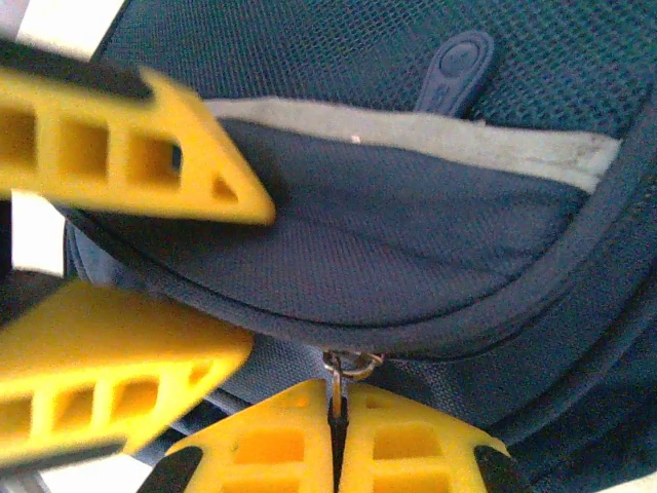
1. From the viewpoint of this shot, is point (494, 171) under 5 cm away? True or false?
false
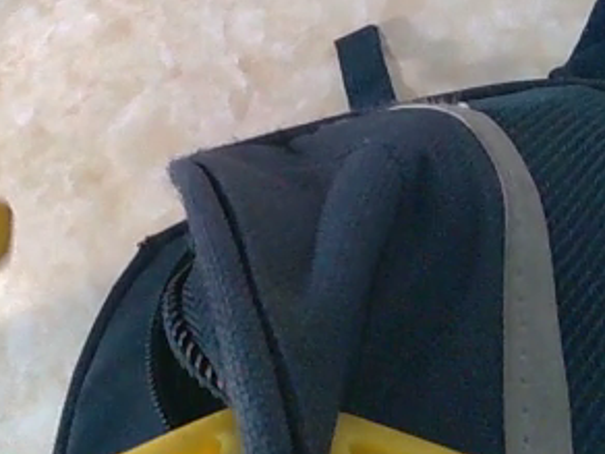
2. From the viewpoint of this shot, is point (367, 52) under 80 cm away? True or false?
true
